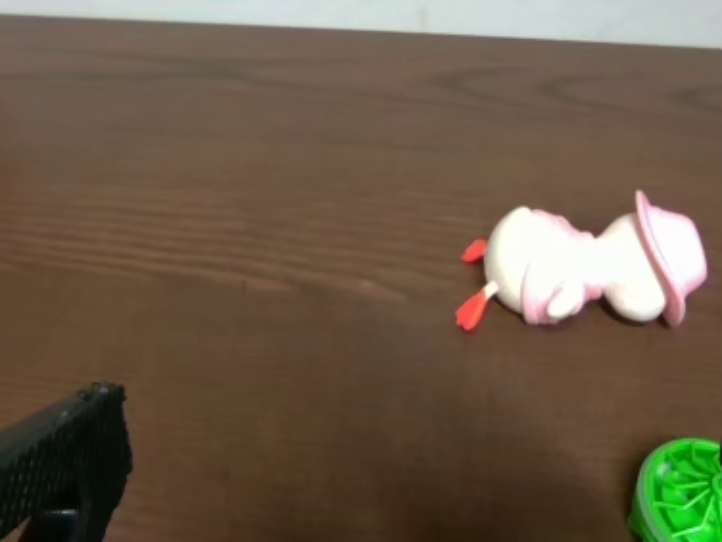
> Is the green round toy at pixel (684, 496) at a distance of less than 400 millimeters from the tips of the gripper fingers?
Yes.
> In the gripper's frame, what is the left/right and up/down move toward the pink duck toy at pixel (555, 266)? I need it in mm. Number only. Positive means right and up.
[66, -89]
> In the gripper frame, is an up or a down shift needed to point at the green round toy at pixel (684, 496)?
down
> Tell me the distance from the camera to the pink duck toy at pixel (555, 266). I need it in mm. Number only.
298
